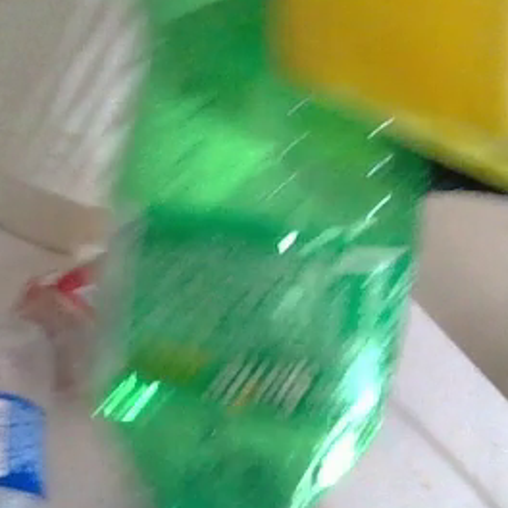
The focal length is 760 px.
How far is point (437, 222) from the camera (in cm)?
71.1
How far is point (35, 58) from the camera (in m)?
0.364
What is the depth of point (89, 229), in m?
0.439
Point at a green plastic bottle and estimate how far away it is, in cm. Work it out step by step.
Position in the image: (260, 276)
Edges: (117, 204), (415, 240)
Size in the image = √((415 − 117)² + (240 − 204)²) = 300 px
Real size ≈ 4.9 cm
Distance from the camera = focal length × real size / size in the image = 760 × 4.9 / 300 = 12.4 cm
